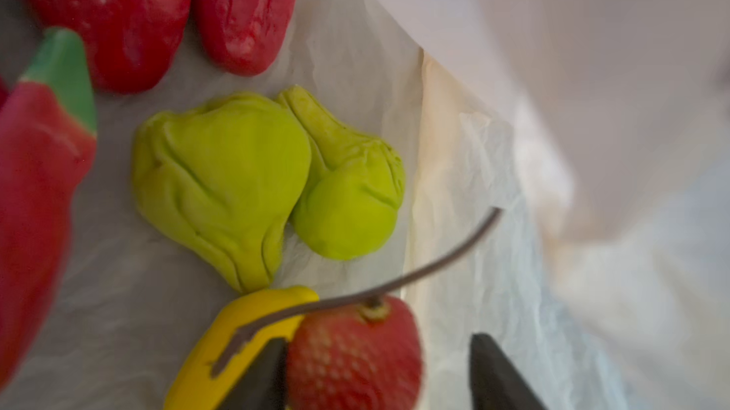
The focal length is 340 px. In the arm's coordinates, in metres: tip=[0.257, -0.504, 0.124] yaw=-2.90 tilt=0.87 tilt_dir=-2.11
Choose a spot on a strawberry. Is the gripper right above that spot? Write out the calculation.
Strawberry: at (356, 378)
Where the gripper would land: (370, 360)
Offset right in the image ~ -0.013 m
Offset up in the image ~ 0.003 m
Image right, in the arm's axes = (cos(yaw), sin(yaw)) = (cos(-2.90), sin(-2.90)) = (-0.971, -0.239)
Image up, in the arm's axes = (-sin(yaw), cos(yaw)) = (0.239, -0.971)
Move = offset right * image right + offset up * image up = -0.013 * (-0.971, -0.239) + 0.003 * (0.239, -0.971) = (0.013, 0.000) m
Goal = tip + move = (0.257, -0.504) + (0.013, 0.000) = (0.270, -0.504) m
Length of the move = sqrt(0.013**2 + 0.000**2) = 0.013 m
Lined up (within 0.02 m)? 0.013 < 0.02, so yes
